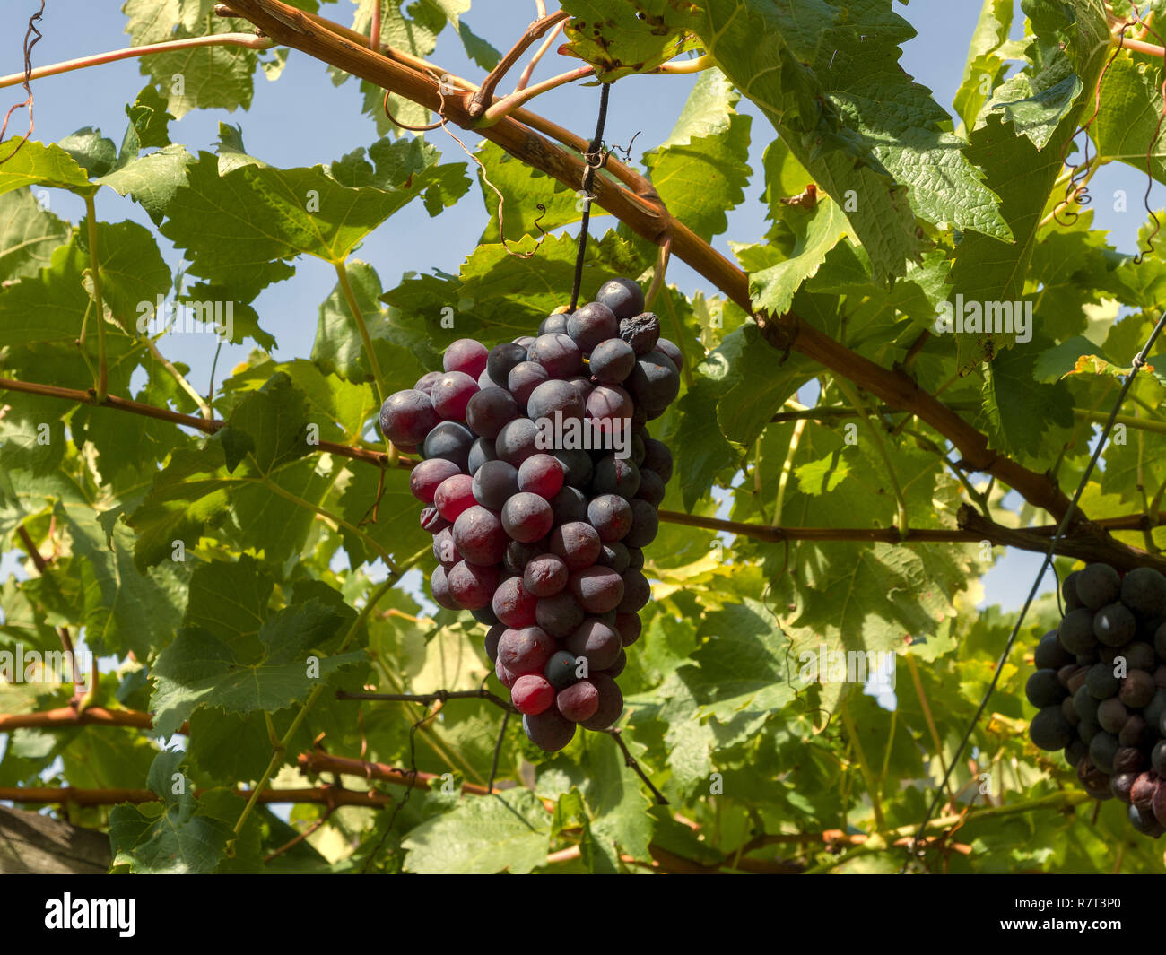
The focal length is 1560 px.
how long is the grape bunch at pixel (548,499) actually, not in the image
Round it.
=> Maybe 0.19 meters.
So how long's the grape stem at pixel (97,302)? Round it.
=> That's around 0.12 meters.
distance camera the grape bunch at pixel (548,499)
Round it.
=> 0.66 meters, roughly.
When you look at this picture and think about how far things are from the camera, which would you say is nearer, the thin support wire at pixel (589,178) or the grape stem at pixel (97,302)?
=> The thin support wire, I think.
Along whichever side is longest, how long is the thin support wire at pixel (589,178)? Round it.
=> I'd say 0.10 meters.
